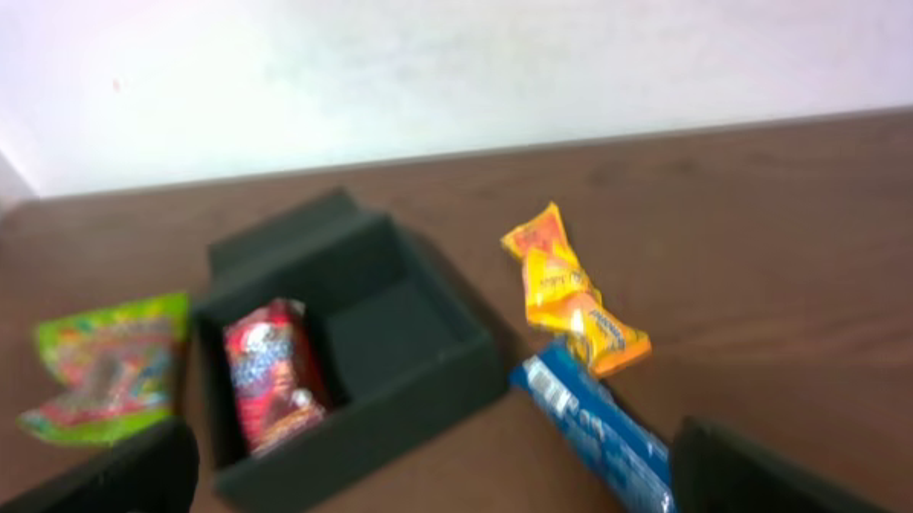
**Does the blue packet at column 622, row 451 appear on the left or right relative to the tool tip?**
right

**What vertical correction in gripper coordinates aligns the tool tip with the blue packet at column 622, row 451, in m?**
down: 0.145

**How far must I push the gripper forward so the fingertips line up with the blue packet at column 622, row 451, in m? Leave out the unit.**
0.150

